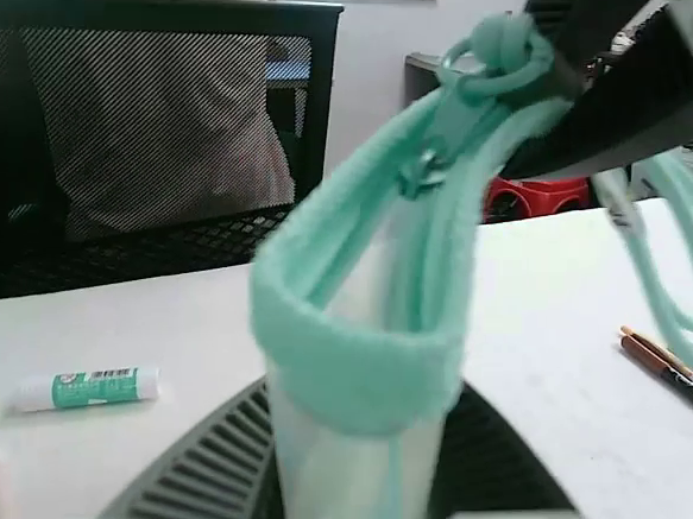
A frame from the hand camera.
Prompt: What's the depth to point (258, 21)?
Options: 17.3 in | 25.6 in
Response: 25.6 in

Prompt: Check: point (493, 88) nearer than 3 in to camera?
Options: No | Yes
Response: No

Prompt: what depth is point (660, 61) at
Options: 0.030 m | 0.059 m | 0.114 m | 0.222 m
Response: 0.114 m

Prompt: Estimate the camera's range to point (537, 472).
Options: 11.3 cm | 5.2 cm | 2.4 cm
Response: 11.3 cm

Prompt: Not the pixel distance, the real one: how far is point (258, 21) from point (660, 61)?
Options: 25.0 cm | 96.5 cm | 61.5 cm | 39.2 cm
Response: 61.5 cm

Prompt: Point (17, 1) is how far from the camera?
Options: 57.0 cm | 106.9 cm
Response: 57.0 cm

